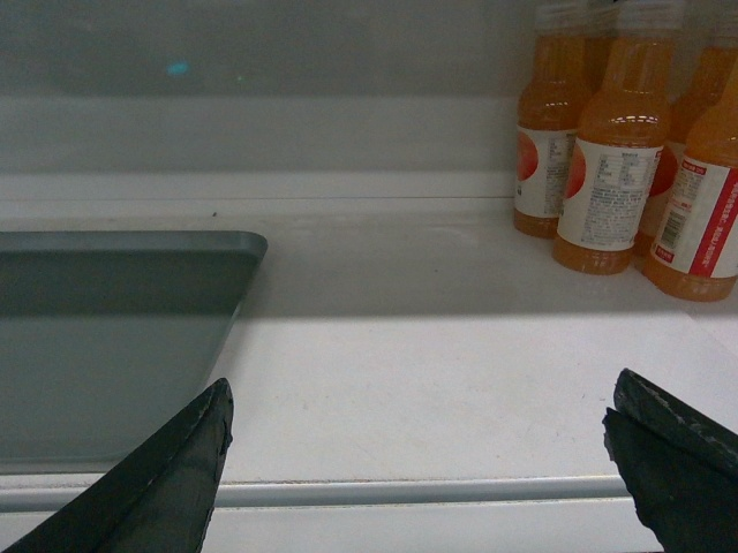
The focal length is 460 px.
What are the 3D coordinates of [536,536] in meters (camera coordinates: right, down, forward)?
(0.072, 0.114, 0.207)

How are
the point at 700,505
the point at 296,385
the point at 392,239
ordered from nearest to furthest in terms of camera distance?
1. the point at 700,505
2. the point at 296,385
3. the point at 392,239

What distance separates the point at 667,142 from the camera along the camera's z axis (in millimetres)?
371

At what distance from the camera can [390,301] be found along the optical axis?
0.37 metres

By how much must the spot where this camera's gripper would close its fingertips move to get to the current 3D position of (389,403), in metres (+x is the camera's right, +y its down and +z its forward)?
(-0.002, 0.045, 0.164)

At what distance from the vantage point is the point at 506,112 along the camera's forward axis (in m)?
0.49

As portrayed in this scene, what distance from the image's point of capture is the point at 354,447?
0.24 metres

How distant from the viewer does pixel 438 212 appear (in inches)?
20.84

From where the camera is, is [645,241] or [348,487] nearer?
[348,487]

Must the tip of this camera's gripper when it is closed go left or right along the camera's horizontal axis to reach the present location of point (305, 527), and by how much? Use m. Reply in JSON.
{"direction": "left", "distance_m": 0.042}

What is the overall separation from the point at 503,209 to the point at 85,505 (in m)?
0.52

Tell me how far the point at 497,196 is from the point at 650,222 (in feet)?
0.58

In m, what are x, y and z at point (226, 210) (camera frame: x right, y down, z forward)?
(-0.170, -0.085, 0.521)

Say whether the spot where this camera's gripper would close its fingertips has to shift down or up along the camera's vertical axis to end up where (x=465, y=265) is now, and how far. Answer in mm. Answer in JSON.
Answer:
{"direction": "up", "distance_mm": 41}

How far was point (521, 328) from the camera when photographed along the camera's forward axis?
0.33m

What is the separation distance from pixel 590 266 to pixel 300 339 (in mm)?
256

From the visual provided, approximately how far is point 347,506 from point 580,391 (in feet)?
0.50

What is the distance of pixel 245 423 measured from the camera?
25.1 centimetres

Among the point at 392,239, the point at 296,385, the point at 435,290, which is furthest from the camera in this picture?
the point at 392,239

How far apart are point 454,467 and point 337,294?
183mm

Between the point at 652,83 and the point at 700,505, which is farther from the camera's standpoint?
the point at 652,83

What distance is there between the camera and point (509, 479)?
0.22 metres

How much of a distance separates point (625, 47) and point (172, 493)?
1.307 ft

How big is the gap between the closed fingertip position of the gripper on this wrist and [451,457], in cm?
14.8

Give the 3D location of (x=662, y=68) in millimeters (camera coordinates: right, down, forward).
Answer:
(208, -159, 333)

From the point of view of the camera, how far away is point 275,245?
45.3 cm
